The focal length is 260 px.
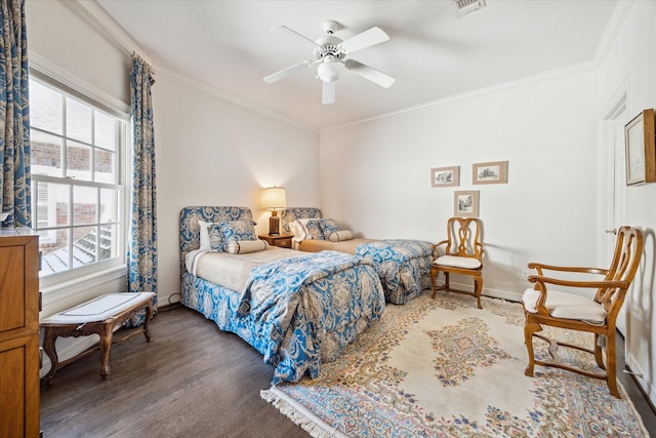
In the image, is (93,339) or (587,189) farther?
(587,189)

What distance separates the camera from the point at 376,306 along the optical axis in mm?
2557

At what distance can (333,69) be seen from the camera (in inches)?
94.0

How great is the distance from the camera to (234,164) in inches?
153

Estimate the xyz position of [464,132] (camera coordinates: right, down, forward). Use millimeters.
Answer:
(1956, -1231, 3773)

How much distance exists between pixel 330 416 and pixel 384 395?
1.28 ft

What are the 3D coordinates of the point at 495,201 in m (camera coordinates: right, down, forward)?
(2.25, -0.23, 3.55)

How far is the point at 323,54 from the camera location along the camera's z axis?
2.44m

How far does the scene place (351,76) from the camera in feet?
10.6

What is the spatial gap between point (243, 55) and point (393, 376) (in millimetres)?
3291

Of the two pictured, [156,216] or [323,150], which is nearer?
[156,216]

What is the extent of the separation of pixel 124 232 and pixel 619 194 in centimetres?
495

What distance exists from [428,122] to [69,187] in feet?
14.3

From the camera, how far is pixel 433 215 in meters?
4.07

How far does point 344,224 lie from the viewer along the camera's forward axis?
16.8ft

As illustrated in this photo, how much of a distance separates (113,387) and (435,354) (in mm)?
2371

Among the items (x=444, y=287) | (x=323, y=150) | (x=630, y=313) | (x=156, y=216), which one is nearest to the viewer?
(x=630, y=313)

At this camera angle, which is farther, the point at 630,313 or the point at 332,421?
the point at 630,313

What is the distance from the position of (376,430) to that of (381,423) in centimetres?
6

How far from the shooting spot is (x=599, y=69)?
2.88 m

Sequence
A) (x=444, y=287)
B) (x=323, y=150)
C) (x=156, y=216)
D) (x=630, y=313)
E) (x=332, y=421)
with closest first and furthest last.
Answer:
1. (x=332, y=421)
2. (x=630, y=313)
3. (x=156, y=216)
4. (x=444, y=287)
5. (x=323, y=150)

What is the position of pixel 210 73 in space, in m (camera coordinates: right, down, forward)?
(-1.41, -1.75, 3.18)

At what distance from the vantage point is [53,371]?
1779mm
